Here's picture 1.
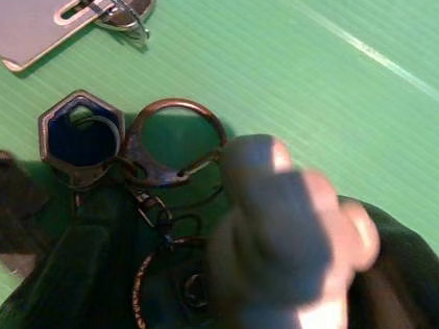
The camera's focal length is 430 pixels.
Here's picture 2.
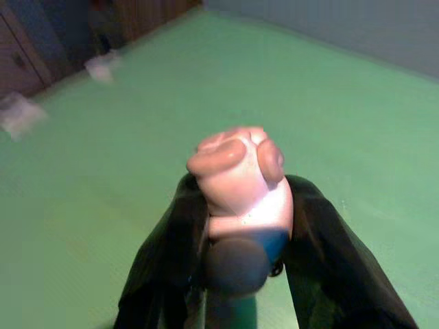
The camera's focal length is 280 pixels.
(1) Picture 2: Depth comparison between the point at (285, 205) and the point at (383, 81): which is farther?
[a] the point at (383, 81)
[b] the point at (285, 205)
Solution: [a]
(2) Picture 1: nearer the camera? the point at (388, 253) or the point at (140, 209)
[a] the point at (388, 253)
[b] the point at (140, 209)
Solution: [a]
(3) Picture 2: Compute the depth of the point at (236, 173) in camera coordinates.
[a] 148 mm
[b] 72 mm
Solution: [b]
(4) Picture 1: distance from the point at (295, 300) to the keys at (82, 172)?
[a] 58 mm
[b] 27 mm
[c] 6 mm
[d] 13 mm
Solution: [a]
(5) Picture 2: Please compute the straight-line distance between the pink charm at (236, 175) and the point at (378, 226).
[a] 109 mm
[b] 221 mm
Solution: [b]
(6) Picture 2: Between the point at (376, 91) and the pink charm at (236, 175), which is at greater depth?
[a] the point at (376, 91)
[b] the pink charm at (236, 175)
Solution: [a]
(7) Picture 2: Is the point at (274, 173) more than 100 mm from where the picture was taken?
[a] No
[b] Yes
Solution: [a]
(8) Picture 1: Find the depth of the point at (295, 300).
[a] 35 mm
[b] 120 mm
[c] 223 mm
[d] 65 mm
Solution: [d]
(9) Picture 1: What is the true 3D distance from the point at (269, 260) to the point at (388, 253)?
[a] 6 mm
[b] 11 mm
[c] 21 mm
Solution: [c]
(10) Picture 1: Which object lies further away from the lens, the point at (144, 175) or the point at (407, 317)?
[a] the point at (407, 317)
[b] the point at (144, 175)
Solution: [b]
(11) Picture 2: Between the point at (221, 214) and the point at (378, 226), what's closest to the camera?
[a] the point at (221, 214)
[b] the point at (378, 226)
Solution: [a]
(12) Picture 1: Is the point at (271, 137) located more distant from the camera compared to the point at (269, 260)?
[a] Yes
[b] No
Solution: [a]
